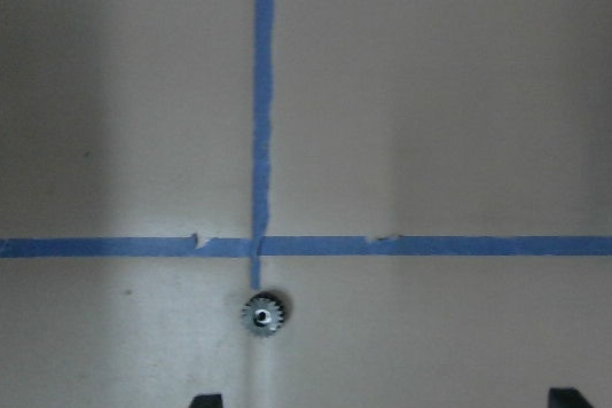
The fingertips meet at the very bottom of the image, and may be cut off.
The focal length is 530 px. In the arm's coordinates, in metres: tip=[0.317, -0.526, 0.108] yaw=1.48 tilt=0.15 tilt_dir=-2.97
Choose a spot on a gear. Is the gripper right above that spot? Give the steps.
Gear: at (263, 314)
Going straight down, the gripper lands at: (375, 328)
Gap right in the picture ~ -0.058 m
Gap up in the picture ~ 0.009 m
Picture right, in the arm's axes = (cos(yaw), sin(yaw)) = (cos(1.48), sin(1.48)) = (0.091, 0.996)
Picture up, in the arm's axes = (-sin(yaw), cos(yaw)) = (-0.996, 0.091)
Move = gap right * picture right + gap up * picture up = -0.058 * (0.091, 0.996) + 0.009 * (-0.996, 0.091) = (-0.014, -0.057) m
Goal = tip + move = (0.317, -0.526) + (-0.014, -0.057) = (0.303, -0.583) m
Length of the move = sqrt((-0.014)**2 + (-0.057)**2) = 0.059 m
Lined up (within 0.02 m)? 0.059 >= 0.02, so no
